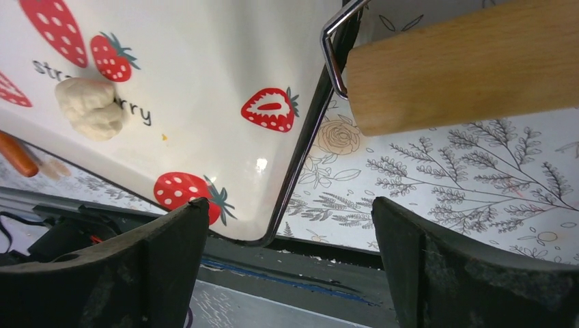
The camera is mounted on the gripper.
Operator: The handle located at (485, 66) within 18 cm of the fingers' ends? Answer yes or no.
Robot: Yes.
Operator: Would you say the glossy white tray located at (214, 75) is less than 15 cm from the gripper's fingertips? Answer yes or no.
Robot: Yes.
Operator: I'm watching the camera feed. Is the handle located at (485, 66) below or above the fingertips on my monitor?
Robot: The handle located at (485, 66) appears above the fingertips in the photo.
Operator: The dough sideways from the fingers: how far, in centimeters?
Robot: Approximately 14.3 cm to the left.
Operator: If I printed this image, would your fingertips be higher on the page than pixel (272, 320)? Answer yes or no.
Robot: Yes.
